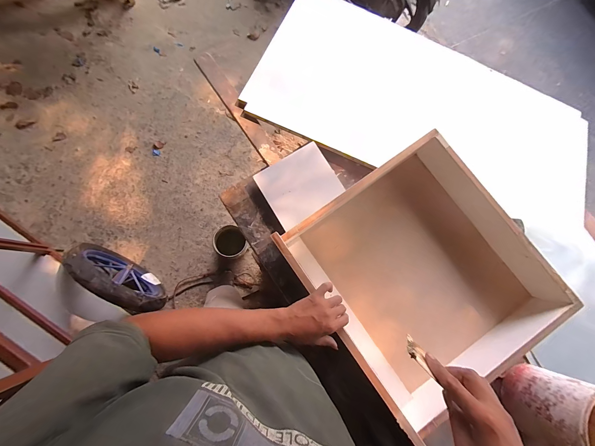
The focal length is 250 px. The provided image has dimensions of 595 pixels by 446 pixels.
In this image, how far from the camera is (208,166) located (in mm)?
1659

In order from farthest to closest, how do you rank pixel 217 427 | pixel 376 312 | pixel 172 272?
1. pixel 172 272
2. pixel 376 312
3. pixel 217 427

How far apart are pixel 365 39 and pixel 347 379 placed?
1.221 meters

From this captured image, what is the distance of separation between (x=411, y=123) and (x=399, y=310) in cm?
76.9

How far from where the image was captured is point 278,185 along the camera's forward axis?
69.8 cm

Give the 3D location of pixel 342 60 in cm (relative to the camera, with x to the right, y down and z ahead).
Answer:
(17.6, -63.2, 98.0)

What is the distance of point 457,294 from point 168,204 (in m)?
1.574

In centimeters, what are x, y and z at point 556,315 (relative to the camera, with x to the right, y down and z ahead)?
(58.0, 20.6, 56.3)

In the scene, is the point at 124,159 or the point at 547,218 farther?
the point at 124,159

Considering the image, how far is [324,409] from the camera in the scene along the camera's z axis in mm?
345

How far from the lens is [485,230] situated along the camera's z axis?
66.3 cm

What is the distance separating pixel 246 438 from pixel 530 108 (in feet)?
4.408

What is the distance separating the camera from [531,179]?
952mm

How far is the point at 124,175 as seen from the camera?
160.5 centimetres

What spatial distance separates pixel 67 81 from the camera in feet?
5.586

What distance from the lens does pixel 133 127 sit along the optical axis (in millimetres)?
1722

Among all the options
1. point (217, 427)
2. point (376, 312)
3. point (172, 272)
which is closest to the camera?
point (217, 427)

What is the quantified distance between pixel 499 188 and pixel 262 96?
38.51 inches

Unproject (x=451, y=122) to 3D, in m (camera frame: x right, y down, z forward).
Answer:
(0.644, -0.420, 1.051)

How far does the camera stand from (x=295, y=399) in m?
0.332

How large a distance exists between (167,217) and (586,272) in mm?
1943

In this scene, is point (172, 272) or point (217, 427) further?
point (172, 272)

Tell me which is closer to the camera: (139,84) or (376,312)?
(376,312)
